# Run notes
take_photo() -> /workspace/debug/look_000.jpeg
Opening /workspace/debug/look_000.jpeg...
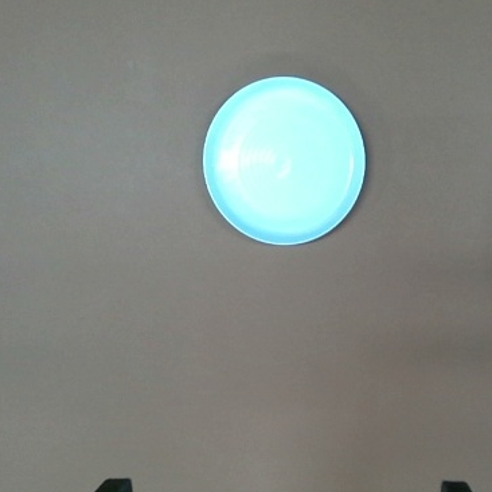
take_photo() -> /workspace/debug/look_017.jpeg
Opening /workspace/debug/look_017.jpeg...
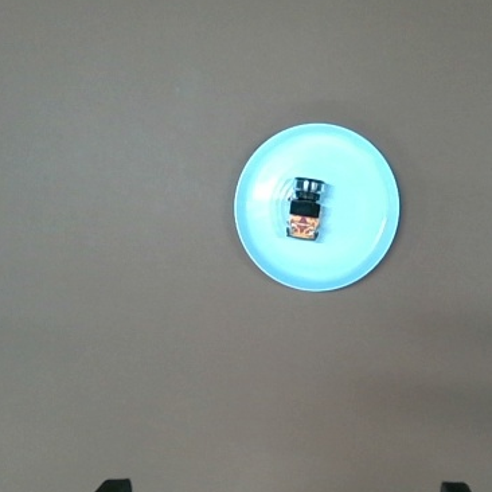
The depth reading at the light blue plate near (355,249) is 60.0 centimetres.
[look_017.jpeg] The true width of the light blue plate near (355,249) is 18.7 centimetres.
